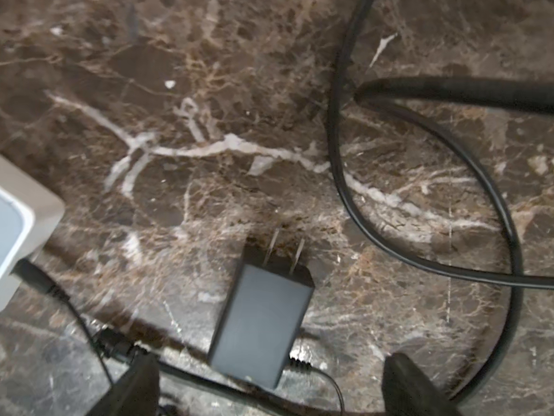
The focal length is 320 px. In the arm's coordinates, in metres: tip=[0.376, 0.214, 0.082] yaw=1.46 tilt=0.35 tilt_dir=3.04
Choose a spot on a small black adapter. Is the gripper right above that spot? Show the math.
Small black adapter: at (271, 292)
Going straight down, the gripper lands at: (269, 301)
Gap right in the picture ≈ 0.001 m
Gap up in the picture ≈ 0.004 m
Picture right, in the arm's axes = (cos(yaw), sin(yaw)) = (cos(1.46), sin(1.46)) = (0.111, 0.994)
Picture up, in the arm's axes = (-sin(yaw), cos(yaw)) = (-0.994, 0.111)
Move = gap right * picture right + gap up * picture up = 0.001 * (0.111, 0.994) + 0.004 * (-0.994, 0.111) = (-0.004, 0.001) m
Target = tip + move = (0.376, 0.214) + (-0.004, 0.001) = (0.372, 0.215) m
Length of the move = sqrt((-0.004)^2 + 0.001^2) = 0.004 m
Lined up (within 0.02 m)? 0.004 < 0.02, so yes
